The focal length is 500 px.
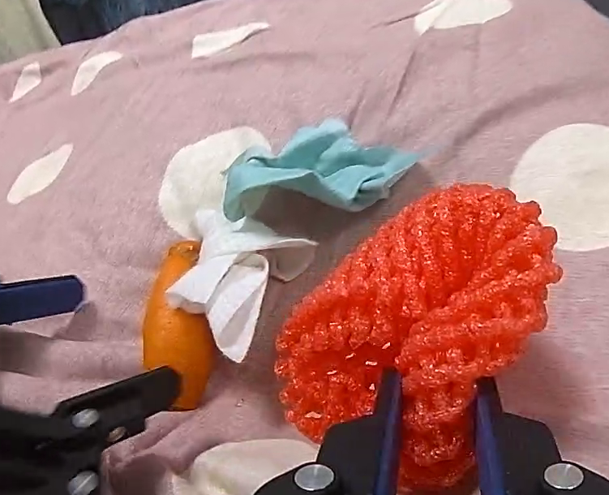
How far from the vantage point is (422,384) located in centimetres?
10.5

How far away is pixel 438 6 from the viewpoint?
0.991 ft

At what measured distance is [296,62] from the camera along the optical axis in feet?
1.014

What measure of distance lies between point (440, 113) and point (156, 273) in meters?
0.166

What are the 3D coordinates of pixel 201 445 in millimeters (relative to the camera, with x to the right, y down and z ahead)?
(-45, 78, 190)

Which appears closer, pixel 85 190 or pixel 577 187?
pixel 577 187

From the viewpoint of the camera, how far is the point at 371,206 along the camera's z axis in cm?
22.8

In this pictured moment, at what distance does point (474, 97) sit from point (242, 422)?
185mm

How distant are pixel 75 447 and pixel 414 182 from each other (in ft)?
0.576

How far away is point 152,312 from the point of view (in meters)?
0.217

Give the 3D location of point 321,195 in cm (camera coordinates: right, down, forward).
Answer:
(0.7, -2.2, 21.1)

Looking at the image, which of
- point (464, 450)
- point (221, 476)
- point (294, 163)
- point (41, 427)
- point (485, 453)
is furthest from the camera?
point (294, 163)

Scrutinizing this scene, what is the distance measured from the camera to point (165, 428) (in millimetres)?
199

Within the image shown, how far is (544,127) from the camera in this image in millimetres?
201

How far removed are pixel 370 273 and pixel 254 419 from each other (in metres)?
0.101

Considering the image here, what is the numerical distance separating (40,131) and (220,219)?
320 millimetres

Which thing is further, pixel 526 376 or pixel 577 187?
pixel 577 187

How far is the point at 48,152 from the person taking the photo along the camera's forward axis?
392 millimetres

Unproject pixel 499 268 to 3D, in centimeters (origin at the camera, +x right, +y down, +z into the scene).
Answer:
(4.6, 0.5, 11.1)

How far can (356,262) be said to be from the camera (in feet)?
0.448

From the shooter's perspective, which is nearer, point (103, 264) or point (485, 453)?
point (485, 453)

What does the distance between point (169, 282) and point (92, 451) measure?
0.096 m

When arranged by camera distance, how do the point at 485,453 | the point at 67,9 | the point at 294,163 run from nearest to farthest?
1. the point at 485,453
2. the point at 294,163
3. the point at 67,9
